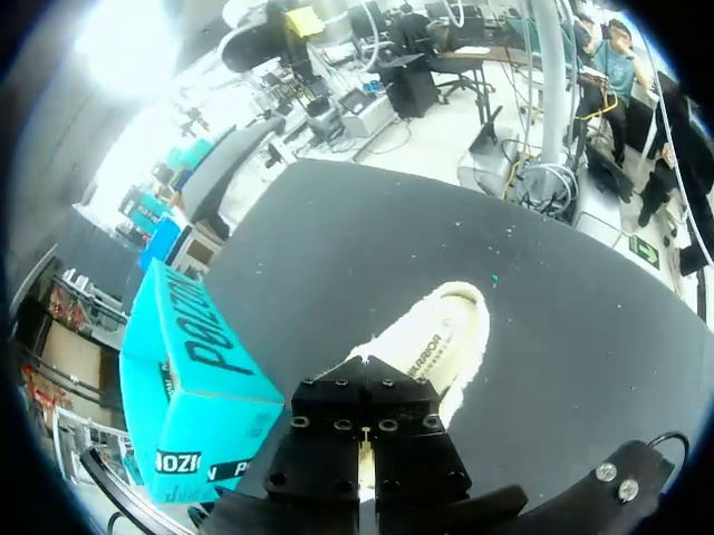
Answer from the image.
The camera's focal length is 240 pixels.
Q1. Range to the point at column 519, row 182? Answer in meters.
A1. 0.769 m

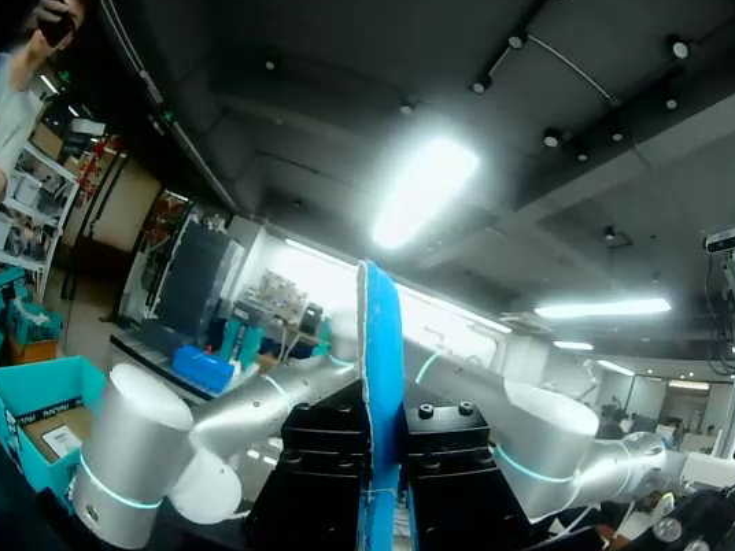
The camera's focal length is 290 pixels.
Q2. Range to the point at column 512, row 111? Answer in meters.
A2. 1.902 m

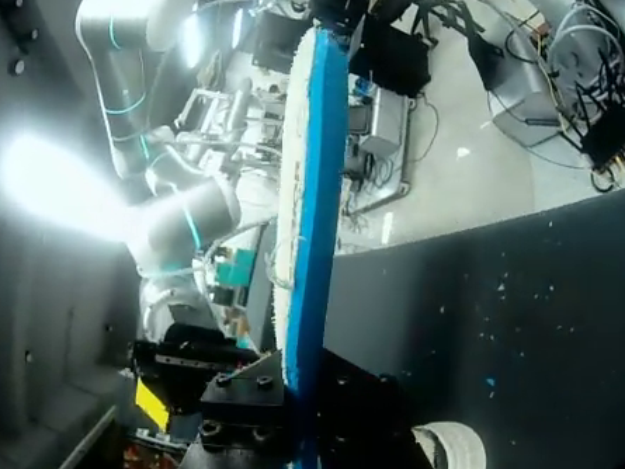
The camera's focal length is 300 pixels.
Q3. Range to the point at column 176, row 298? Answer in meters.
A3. 0.329 m

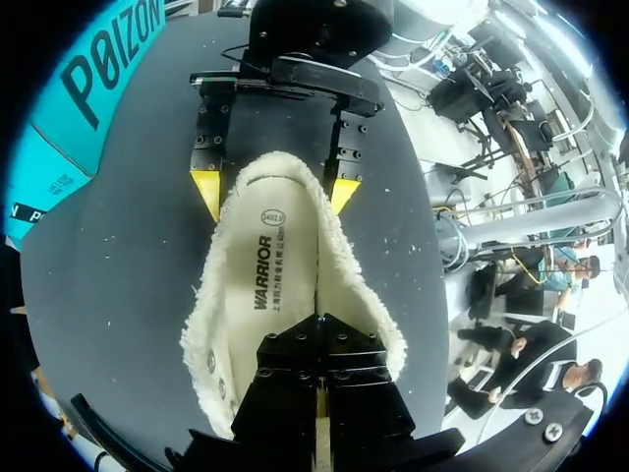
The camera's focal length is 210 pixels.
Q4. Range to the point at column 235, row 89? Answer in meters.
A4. 0.094 m

